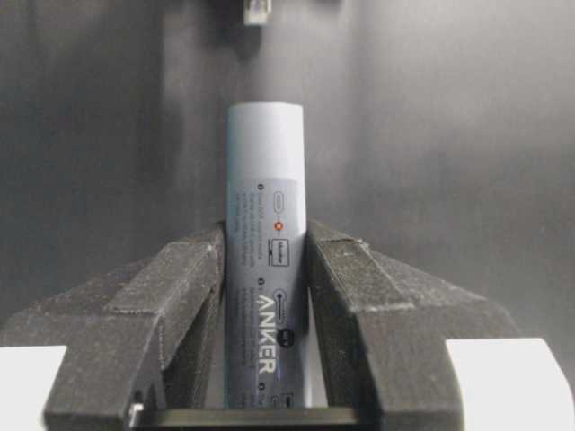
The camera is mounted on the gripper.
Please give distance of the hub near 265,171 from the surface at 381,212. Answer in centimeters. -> 14.3 centimeters.
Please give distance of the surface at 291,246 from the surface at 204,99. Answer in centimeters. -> 14.8 centimeters.
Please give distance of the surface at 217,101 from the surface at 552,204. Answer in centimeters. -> 17.1 centimeters.
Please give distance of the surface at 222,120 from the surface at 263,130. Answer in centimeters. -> 12.8 centimeters.
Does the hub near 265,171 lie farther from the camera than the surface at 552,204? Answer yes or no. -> No.
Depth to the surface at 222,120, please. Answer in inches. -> 10.6 inches.
